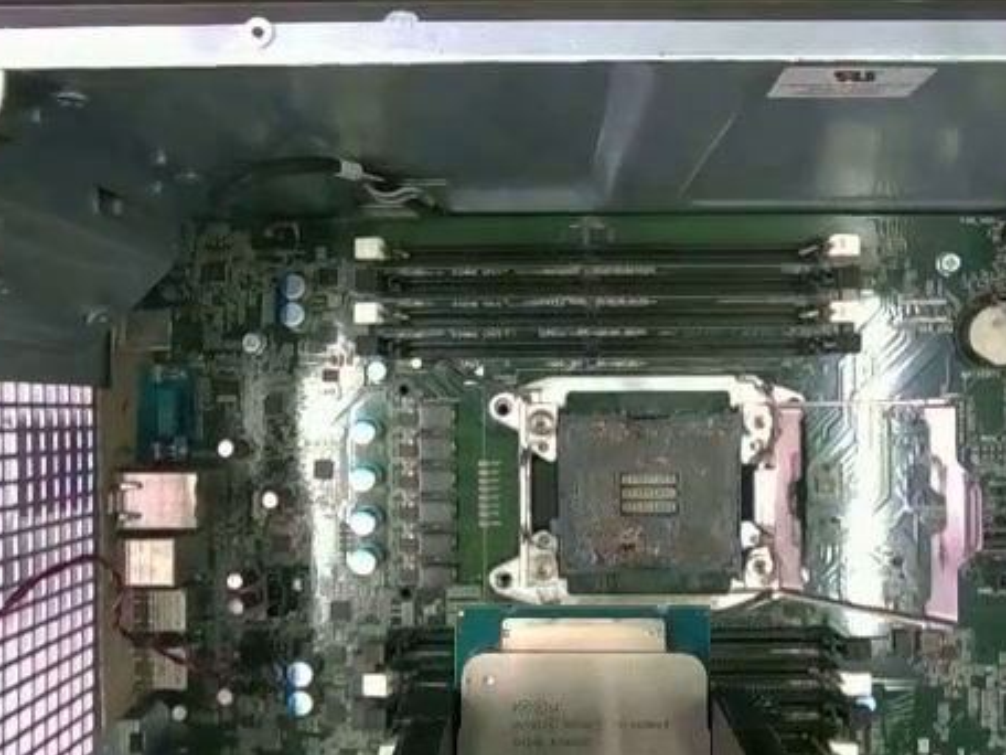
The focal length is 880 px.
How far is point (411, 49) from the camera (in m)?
0.140
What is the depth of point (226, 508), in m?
0.287
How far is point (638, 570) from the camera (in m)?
0.285
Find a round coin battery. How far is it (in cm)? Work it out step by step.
Location: (993, 334)
Edges: (994, 301), (994, 365)
Apparent span = 365 - 301 = 64 px
Real span ~ 2.1 cm
Distance from the camera = focal length * real span / apparent span = 880 * 2.1 / 64 = 28.9 cm
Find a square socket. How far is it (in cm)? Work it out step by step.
Location: (645, 495)
Edges: (519, 492), (797, 492)
Apparent span = 797 - 519 = 278 px
Real span ~ 8.9 cm
Distance from the camera = focal length * real span / apparent span = 880 * 8.9 / 278 = 28.2 cm
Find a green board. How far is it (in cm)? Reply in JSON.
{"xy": [270, 508], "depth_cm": 28.7}
